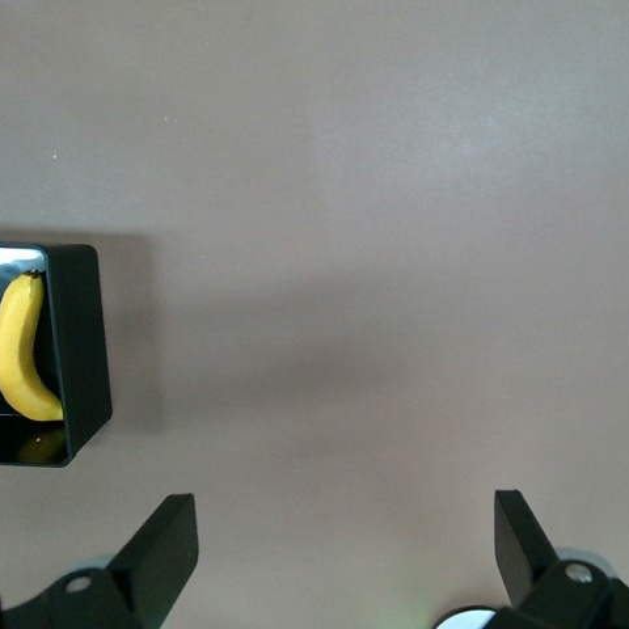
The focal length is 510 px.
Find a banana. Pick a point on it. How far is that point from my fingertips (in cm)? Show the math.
Where the fingertips would meet: pixel (346, 501), depth: about 16.4 cm
Banana: pixel (17, 354), depth: about 56.0 cm
Forward = object depth - fingertip depth = 56.0 - 16.4 = 39.6 cm
Right of the fingertips: about -39.3 cm
Down from the fingertips: about -1.7 cm
Distance = sqrt(forward^2 + right^2 + down^2) = sqrt(39.6^2 + (-39.3)^2 + (-1.7)^2) = 55.8 cm
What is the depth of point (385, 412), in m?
0.624
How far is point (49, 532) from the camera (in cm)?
68.2
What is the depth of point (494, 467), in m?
0.636
